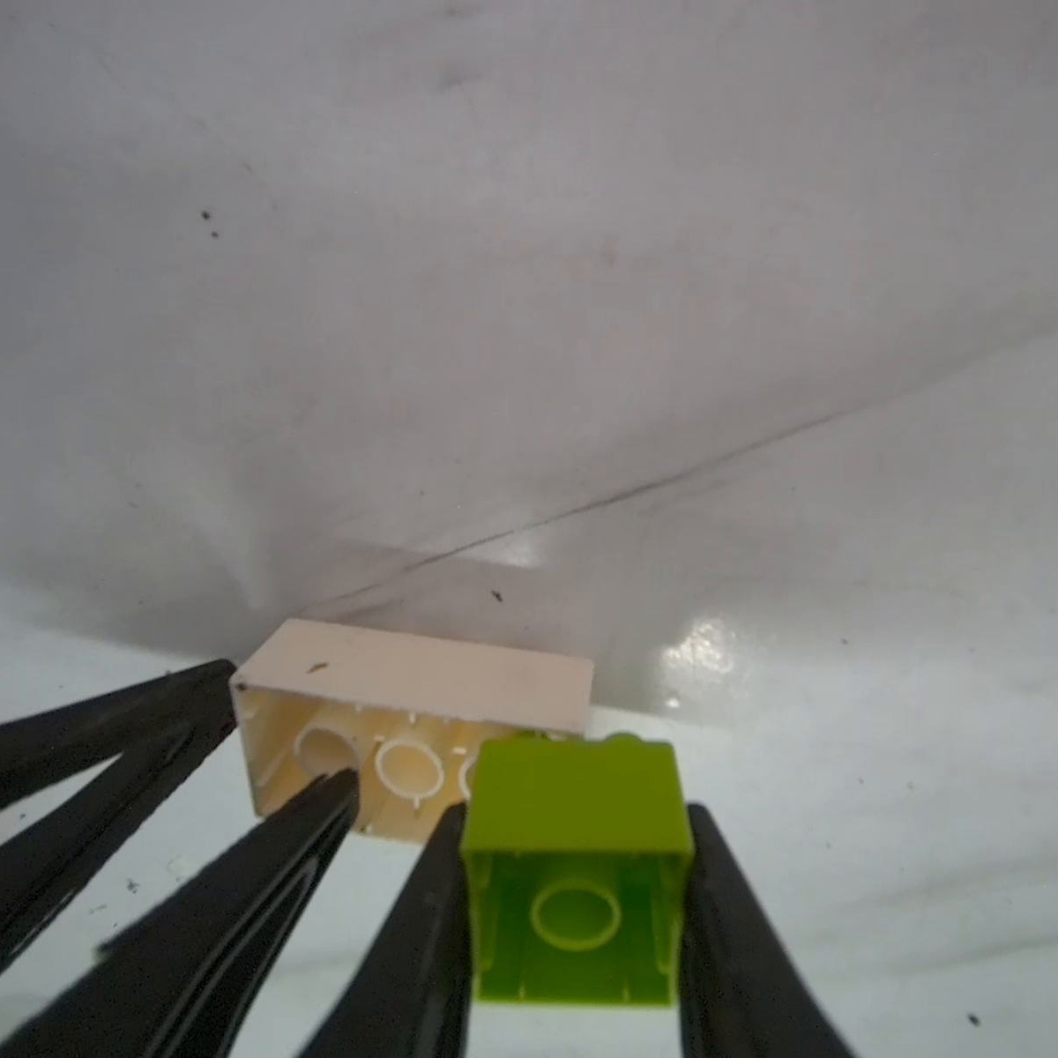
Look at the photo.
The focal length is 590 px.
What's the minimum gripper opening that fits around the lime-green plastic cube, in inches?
1.2
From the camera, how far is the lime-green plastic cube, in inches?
3.2
